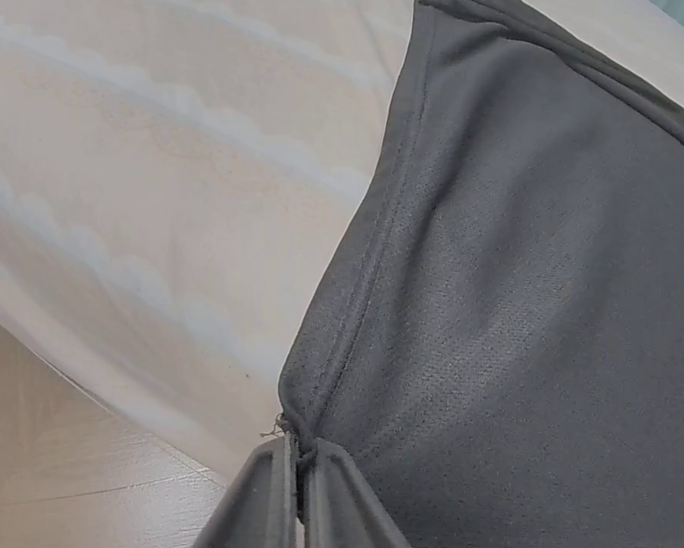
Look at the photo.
estimated 3D distance, the point at (146, 355) to the point at (233, 127) = 10.4 cm
the point at (146, 355) depth value = 15.5 cm
distance the point at (340, 366) to the point at (377, 289) = 2.9 cm
farther target (the point at (340, 366), the point at (368, 99)) = the point at (368, 99)
camera-to-point at (123, 155) distance = 13.5 cm
depth at the point at (233, 127) = 15.3 cm
the point at (377, 289) distance from lens = 13.4 cm
3D distance between the point at (653, 166) and the point at (368, 99) = 19.9 cm
